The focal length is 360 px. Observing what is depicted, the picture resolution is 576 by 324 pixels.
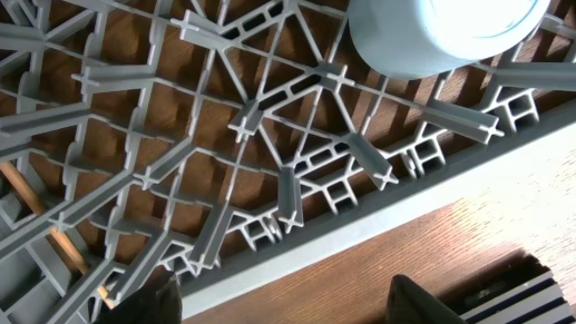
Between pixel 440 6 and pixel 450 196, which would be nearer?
pixel 440 6

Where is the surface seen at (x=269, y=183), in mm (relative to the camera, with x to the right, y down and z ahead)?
(-14, 16, 268)

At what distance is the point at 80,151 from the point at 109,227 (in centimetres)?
5.9

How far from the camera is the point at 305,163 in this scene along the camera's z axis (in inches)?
9.85

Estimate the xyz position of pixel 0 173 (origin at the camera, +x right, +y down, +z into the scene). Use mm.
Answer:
(-212, 8, 259)

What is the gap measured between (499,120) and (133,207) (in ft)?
0.887

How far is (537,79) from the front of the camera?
0.211 metres

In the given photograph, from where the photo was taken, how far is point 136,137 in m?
0.250

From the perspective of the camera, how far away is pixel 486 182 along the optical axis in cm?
24.5

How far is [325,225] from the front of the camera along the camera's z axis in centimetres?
26.1

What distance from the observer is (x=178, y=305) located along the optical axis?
0.096 meters

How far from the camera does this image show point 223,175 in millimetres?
267

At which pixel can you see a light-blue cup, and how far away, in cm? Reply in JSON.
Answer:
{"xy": [449, 10], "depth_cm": 14.1}

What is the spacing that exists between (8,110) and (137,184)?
10.5 cm

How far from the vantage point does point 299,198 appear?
0.681 ft

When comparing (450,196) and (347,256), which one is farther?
(347,256)

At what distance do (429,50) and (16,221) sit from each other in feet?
0.978

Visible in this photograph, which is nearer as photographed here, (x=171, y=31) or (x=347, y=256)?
(x=171, y=31)
